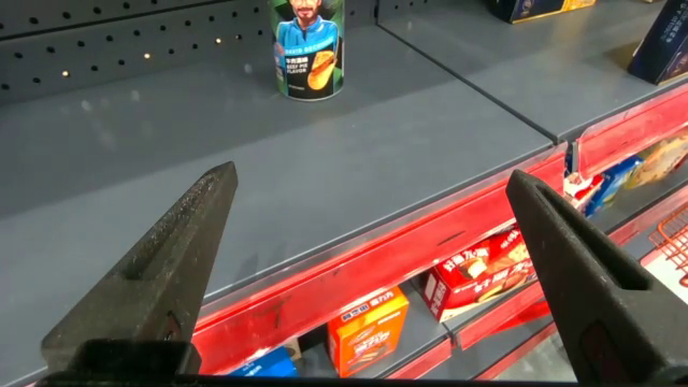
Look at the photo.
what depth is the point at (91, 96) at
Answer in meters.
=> 0.347 meters
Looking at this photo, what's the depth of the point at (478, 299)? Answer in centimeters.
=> 57.5 centimeters
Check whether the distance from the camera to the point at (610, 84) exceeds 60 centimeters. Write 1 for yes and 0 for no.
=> 0
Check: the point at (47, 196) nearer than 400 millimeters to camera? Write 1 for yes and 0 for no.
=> 1
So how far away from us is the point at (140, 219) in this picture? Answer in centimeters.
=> 24.2 centimeters
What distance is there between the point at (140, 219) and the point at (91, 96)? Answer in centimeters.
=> 19.1 centimeters
